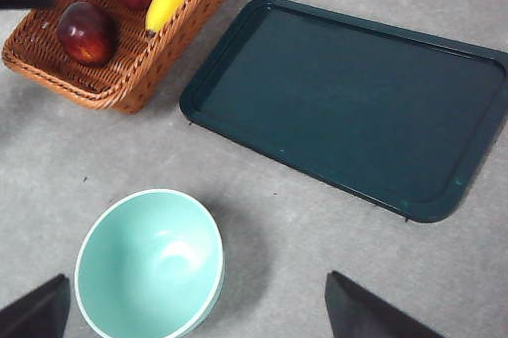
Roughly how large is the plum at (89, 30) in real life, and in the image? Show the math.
Physical size ~ 6.3 cm
Opposite edges: (72, 58), (103, 10)
Size in the image = sqrt((103 - 72)**2 + (58 - 10)**2) = 57 px
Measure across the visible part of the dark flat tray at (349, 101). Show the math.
Physical size ~ 27.1 cm
Opposite edges: (224, 33), (489, 150)
Size in the image = sqrt((489 - 224)**2 + (150 - 33)**2) = 290 px
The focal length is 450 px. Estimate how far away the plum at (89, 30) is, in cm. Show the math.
Depth = focal length * physical size / size in the image = 450 * 6.3 / 57 = 49.7 cm
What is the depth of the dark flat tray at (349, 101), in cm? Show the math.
Depth = focal length * physical size / size in the image = 450 * 27.1 / 290 = 42.1 cm
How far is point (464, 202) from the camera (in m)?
0.334
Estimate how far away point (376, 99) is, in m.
0.390
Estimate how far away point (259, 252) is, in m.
0.368
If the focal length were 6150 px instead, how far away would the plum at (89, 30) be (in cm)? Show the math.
Depth = focal length * physical size / size in the image = 6150 * 6.3 / 57 = 679.7 cm
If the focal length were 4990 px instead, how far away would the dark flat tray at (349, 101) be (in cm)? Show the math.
Depth = focal length * physical size / size in the image = 4990 * 27.1 / 290 = 466.3 cm
